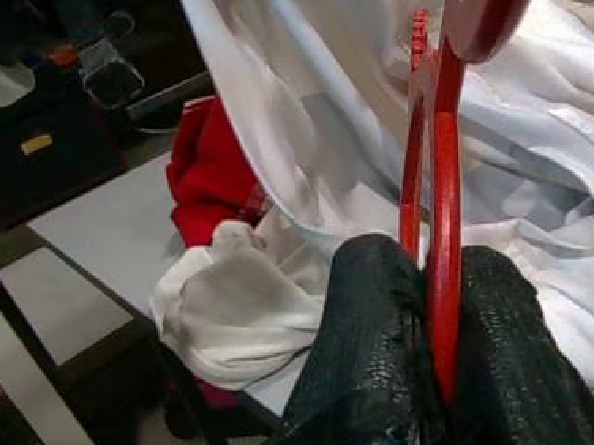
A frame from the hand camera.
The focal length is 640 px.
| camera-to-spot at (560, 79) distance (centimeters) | 25.0 |
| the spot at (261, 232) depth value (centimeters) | 42.4 |
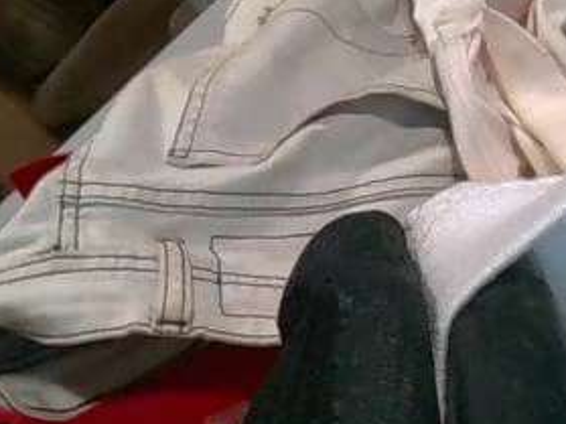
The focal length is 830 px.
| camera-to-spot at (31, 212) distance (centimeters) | 32.3 |
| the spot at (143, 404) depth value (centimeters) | 32.6 |
